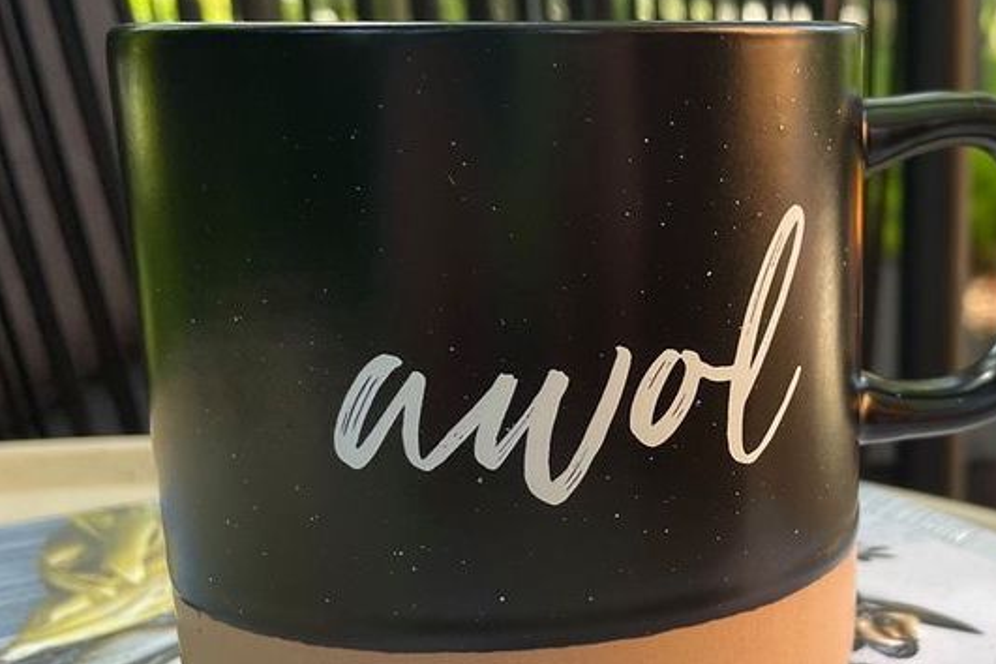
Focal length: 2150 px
What distance separates the mug rim from the camera? No need to be exact. About 24 cm.
What distance separates the black ceramic mug at pixel (526, 392) from the camera? No need to be exact. About 25 cm.
How far into the scene is the spot at (293, 543), counting from the camera? No need to be exact. About 26 cm.
the depth at the spot at (235, 372)? No need to be exact. About 26 cm.
What depth does the camera see the spot at (406, 359) at? No need to be exact. About 25 cm.
